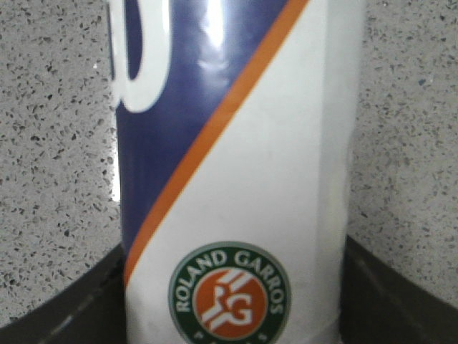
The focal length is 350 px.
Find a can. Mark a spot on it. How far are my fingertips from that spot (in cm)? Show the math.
Where the fingertips would meet: at (233, 259), depth ≈ 11.7 cm
Can: at (236, 91), depth ≈ 6.5 cm
Ahead = object depth - fingertip depth = 6.5 - 11.7 = -5.2 cm
Right of the fingertips ≈ 0.0 cm
Down from the fingertips ≈ -4.5 cm
Straight-line distance = √(ahead² + right² + down²) = √((-5.2)² + 0.0² + (-4.5)²) = 6.9 cm
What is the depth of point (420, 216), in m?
0.165
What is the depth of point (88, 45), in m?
0.162
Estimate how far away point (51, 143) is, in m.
0.163
